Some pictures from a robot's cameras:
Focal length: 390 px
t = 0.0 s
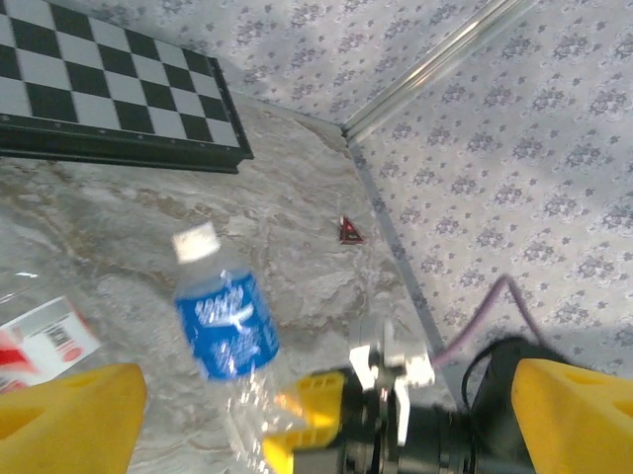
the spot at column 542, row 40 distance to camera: 666 millimeters
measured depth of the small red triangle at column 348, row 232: 693 millimeters
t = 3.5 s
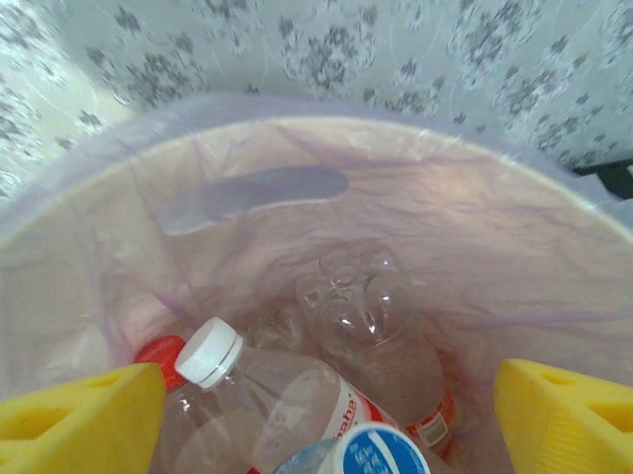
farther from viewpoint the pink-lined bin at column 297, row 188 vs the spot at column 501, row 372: the pink-lined bin at column 297, row 188
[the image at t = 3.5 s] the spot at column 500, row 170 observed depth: 136 millimeters
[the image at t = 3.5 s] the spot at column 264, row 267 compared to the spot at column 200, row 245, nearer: the spot at column 200, row 245
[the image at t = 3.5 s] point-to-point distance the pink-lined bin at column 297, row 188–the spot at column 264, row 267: 65 millimeters
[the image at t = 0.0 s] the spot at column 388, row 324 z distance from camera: 279 millimeters
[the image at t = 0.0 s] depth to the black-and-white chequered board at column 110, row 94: 422 millimeters
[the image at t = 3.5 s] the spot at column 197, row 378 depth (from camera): 185 millimeters
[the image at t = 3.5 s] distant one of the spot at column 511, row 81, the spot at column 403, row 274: the spot at column 511, row 81
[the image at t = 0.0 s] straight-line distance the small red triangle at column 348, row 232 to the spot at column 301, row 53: 316 millimeters
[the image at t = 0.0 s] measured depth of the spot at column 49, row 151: 379 millimeters
